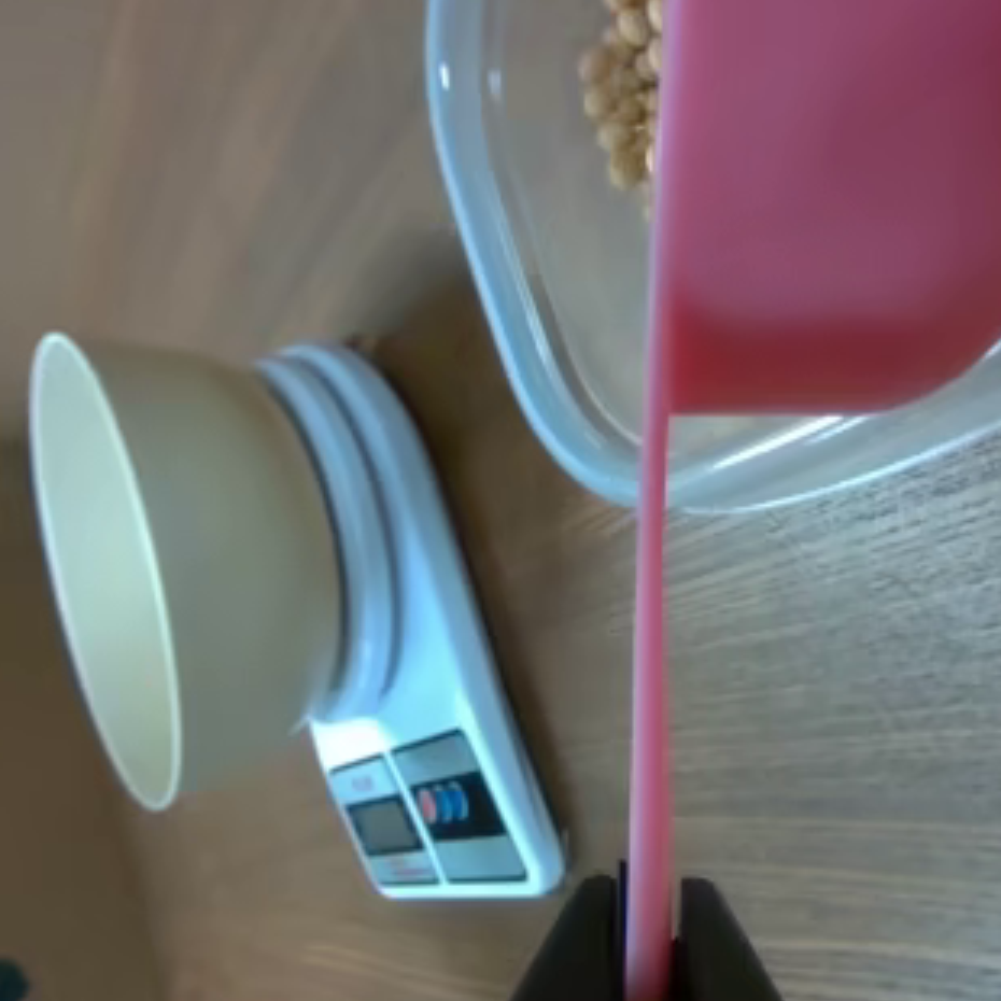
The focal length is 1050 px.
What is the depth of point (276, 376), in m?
0.37
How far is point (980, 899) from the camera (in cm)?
22.1
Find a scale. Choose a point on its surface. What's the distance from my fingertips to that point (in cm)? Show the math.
Where the fingertips would meet: pixel (648, 929), depth ≈ 9.5 cm
Scale: pixel (414, 737), depth ≈ 37.8 cm
Forward = object depth − fingertip depth = 37.8 − 9.5 = 28.3 cm
Right of the fingertips ≈ -8.5 cm
Down from the fingertips ≈ 3.5 cm
Straight-line distance = √(forward² + right² + down²) = √(28.3² + (-8.5)² + 3.5²) = 29.8 cm
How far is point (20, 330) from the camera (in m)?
0.85
